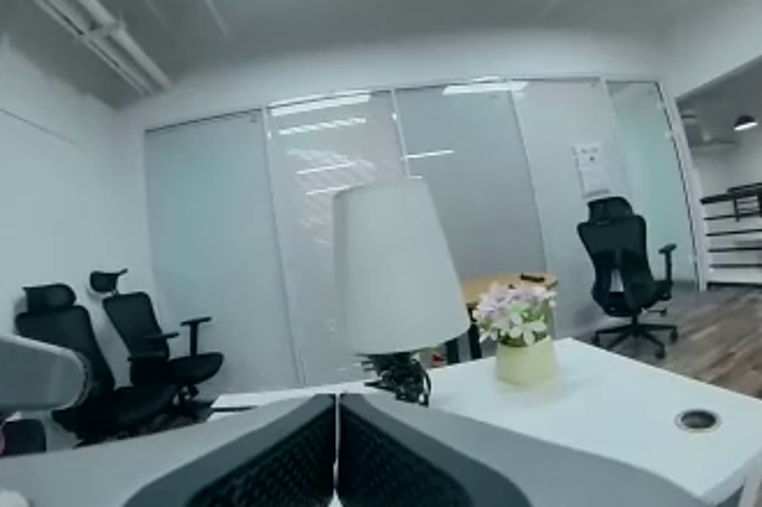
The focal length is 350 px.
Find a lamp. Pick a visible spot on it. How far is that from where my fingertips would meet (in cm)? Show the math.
Where the fingertips would meet: at (330, 397), depth ~ 10.7 cm
Lamp: at (392, 262), depth ~ 33.5 cm
Ahead = object depth - fingertip depth = 33.5 - 10.7 = 22.8 cm
Right of the fingertips ~ 4.6 cm
Down from the fingertips ~ -2.4 cm
Distance = sqrt(ahead**2 + right**2 + down**2) = sqrt(22.8**2 + 4.6**2 + (-2.4)**2) = 23.4 cm
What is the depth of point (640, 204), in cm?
269.6
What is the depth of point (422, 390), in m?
0.382
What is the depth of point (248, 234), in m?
2.658
